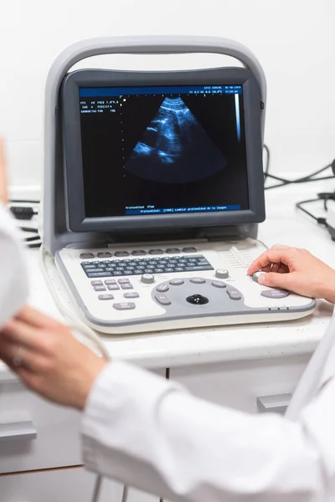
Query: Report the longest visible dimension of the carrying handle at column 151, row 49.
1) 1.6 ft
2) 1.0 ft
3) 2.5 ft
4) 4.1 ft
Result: 2
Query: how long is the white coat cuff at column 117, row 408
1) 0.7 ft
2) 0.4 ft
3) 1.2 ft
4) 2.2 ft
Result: 2
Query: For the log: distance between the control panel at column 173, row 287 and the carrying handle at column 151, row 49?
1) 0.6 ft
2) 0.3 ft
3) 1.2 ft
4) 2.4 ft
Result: 3
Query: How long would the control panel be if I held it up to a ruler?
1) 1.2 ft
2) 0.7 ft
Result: 1
